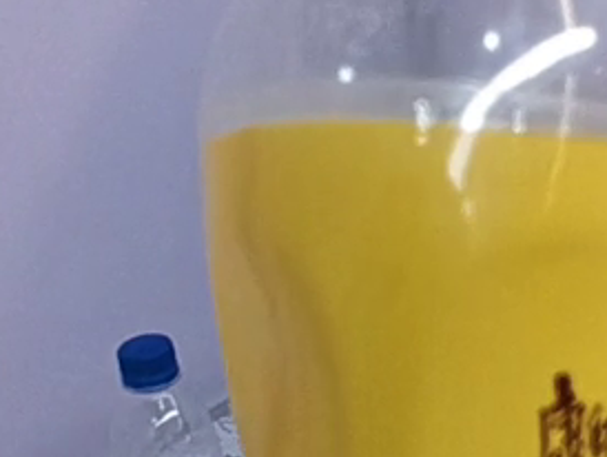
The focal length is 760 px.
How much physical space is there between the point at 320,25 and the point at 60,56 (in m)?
0.579

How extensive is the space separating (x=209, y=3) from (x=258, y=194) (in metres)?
0.661

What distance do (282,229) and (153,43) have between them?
24.74 inches

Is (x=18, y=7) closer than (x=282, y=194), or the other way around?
(x=282, y=194)

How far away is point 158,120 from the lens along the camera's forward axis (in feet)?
2.172

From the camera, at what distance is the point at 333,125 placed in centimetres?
4.8

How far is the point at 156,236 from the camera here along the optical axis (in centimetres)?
68.5

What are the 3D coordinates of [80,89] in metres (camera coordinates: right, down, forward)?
(-0.186, -0.113, 0.603)

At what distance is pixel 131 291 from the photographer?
26.63 inches

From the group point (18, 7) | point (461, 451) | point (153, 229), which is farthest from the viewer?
point (153, 229)

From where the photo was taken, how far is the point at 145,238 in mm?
677

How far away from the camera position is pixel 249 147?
2.05 inches

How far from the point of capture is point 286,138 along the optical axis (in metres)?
0.050

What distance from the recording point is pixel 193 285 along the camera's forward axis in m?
0.725

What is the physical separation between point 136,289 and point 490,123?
658 mm

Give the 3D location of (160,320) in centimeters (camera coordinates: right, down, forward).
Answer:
(-13.6, 8.5, 70.3)

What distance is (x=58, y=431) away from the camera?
2.099 feet

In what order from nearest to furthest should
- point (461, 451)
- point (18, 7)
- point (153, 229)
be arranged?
point (461, 451) < point (18, 7) < point (153, 229)

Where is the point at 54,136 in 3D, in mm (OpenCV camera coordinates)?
(-204, -75, 594)

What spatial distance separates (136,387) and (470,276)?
347mm

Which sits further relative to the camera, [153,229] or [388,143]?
[153,229]
